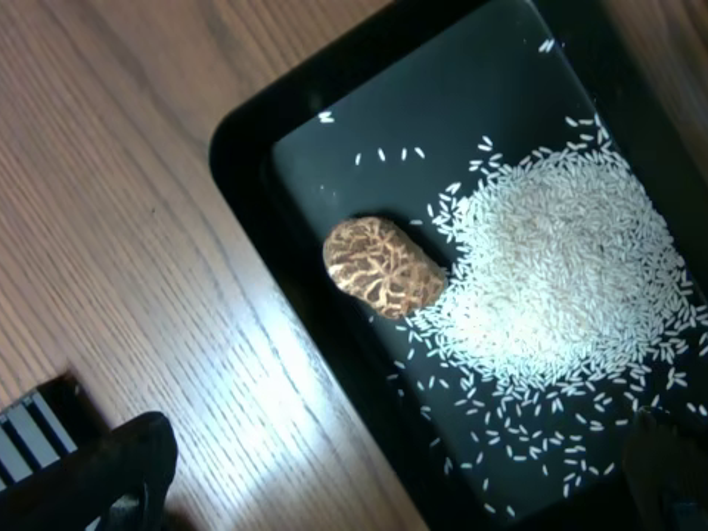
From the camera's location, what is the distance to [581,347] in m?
0.242

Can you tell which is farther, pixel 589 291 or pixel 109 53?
pixel 109 53

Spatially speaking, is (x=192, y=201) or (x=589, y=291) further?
(x=192, y=201)

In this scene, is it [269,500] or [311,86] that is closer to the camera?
[311,86]

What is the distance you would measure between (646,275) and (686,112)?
0.277 ft

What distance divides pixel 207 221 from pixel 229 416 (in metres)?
0.115

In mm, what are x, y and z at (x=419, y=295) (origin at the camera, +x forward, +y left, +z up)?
(238, -33, -15)

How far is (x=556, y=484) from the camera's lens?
25.4 cm

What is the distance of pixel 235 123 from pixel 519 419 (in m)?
0.211

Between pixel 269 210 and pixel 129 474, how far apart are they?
0.192 metres

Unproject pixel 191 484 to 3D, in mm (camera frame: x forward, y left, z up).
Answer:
(300, 98, -133)

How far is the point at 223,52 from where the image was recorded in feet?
0.881

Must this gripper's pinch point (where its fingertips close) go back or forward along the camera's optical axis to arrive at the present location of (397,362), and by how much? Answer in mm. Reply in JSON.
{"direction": "forward", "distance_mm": 169}

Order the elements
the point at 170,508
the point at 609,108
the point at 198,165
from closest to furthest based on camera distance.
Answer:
1. the point at 609,108
2. the point at 198,165
3. the point at 170,508

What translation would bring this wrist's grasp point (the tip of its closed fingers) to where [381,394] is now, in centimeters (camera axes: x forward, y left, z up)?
(16.8, -0.7, -3.7)

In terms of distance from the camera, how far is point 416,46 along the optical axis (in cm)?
24.3

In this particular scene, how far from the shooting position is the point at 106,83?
11.16 inches

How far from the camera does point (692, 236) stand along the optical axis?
21.9 cm

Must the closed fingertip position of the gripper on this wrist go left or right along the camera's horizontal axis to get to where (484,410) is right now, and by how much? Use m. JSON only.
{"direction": "right", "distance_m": 0.063}

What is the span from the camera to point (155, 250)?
0.946 feet

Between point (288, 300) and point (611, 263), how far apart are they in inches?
6.46

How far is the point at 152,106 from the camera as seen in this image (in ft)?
0.917

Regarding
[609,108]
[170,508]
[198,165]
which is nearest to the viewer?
[609,108]

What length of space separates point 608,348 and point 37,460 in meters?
0.329

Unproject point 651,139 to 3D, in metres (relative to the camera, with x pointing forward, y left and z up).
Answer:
(0.210, -0.139, 0.059)

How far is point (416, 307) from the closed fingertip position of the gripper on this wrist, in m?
0.149

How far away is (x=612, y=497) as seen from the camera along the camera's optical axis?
0.241m
